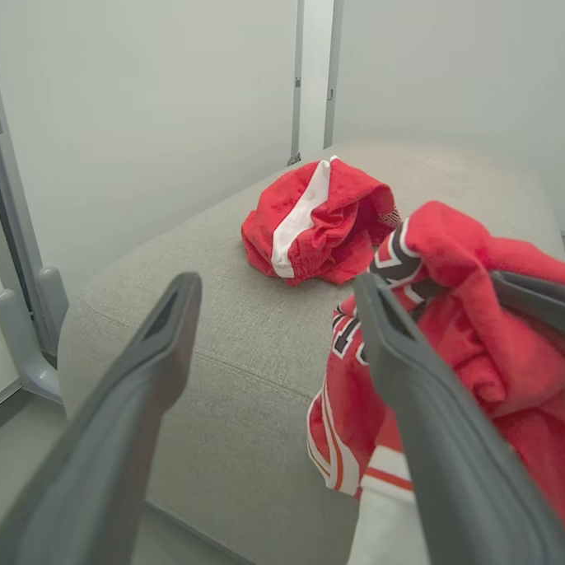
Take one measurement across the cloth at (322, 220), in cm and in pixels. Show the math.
Actual span ≈ 12.6 cm
Endpoints: (285, 279), (355, 168)
Span in pixels = √((355 - 285)² + (279 - 168)²) = 131 px
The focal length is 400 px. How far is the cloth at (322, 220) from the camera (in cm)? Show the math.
Distance = focal length · actual span / span in pixels = 400 · 12.6 / 131 = 38.5 cm
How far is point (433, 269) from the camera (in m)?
0.130
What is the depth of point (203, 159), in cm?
104.1
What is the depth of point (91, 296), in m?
0.454
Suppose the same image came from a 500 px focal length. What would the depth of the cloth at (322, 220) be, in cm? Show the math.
Distance = focal length · actual span / span in pixels = 500 · 12.6 / 131 = 48.1 cm
